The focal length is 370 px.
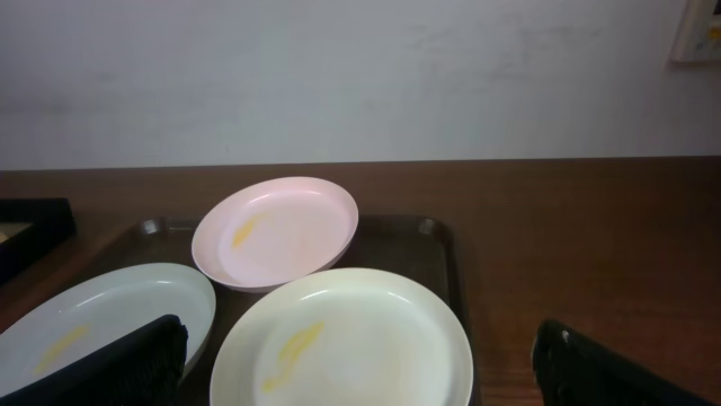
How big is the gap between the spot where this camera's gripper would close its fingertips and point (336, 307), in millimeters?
241

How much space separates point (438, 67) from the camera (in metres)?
0.547

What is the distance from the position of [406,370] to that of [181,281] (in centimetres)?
24.0

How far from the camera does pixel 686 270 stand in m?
0.346

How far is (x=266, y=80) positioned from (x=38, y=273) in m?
0.396

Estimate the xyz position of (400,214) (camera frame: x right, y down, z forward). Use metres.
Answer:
(0.053, 0.016, 0.449)

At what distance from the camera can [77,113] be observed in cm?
66.4

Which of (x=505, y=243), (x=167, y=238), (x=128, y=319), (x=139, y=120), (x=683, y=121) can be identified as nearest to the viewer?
(x=128, y=319)

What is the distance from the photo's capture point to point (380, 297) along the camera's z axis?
0.326 m

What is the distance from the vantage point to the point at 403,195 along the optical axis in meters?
0.519

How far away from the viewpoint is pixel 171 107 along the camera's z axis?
0.634 meters

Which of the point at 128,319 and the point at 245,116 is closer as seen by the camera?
the point at 128,319

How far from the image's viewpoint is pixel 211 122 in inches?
25.12

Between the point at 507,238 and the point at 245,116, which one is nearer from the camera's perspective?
the point at 507,238

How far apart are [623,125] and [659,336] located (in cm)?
38.7

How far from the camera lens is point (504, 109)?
0.564m

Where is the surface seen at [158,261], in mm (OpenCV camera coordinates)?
(-233, 70, 425)

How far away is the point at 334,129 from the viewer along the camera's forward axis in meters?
0.615

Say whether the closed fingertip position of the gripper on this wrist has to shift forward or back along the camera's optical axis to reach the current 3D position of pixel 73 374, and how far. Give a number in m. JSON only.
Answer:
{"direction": "back", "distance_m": 0.032}

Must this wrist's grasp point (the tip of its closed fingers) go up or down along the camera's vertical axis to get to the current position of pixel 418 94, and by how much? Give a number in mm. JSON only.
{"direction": "up", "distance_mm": 202}

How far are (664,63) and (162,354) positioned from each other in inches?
26.52

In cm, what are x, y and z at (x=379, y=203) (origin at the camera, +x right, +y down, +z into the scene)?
(3.0, 0.3, 50.5)

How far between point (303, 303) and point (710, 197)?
0.511 m

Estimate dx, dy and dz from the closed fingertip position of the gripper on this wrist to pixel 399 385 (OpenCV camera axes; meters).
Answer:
(0.030, 0.097, 0.166)

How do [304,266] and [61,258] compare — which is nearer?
[304,266]

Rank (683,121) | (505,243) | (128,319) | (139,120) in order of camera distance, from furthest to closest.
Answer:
(139,120) > (683,121) > (505,243) > (128,319)

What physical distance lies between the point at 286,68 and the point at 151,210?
29.9 cm
